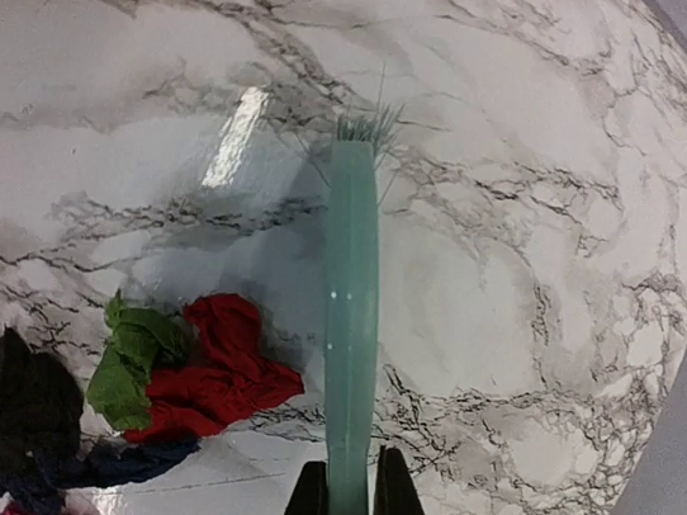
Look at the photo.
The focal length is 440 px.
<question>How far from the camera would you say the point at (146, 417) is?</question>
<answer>Its depth is about 0.155 m.</answer>
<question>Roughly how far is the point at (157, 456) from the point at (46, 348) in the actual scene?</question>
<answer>Roughly 0.074 m in a straight line.</answer>
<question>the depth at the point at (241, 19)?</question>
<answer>Close to 0.182 m.</answer>
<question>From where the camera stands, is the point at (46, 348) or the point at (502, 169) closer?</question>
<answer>The closer one is the point at (46, 348).</answer>
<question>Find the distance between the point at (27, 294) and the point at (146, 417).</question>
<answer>Straight line: 0.084 m.</answer>
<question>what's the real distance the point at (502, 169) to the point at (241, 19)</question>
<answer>0.158 m</answer>
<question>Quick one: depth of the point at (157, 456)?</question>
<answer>About 0.179 m.</answer>
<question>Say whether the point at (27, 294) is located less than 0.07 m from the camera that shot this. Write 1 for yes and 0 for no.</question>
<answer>0</answer>
